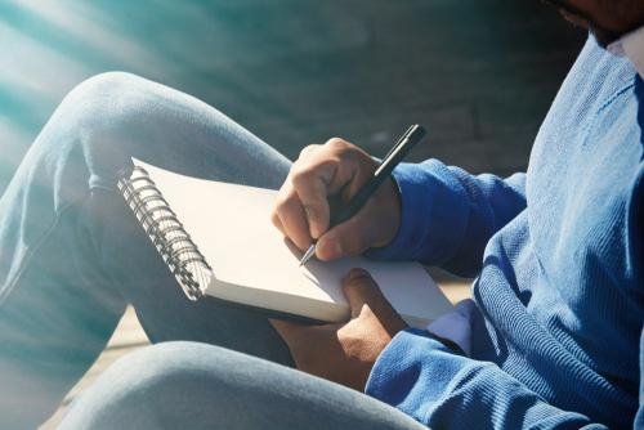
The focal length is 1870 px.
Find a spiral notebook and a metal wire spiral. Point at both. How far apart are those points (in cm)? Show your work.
Spiral notebook: pixel (255, 252), depth ≈ 136.5 cm
Metal wire spiral: pixel (165, 232), depth ≈ 132.6 cm
Difference across the image ≈ 6.4 cm
Depth difference = 136.5 − 132.6 = 3.9 cm
Total distance = √(difference across the image² + depth difference²) = √(6.4² + 3.9²) = 7.5 cm
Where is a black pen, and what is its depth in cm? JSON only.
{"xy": [372, 182], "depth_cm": 143.4}
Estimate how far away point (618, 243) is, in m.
1.154
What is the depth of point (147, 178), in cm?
137.9
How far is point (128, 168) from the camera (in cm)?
141.1
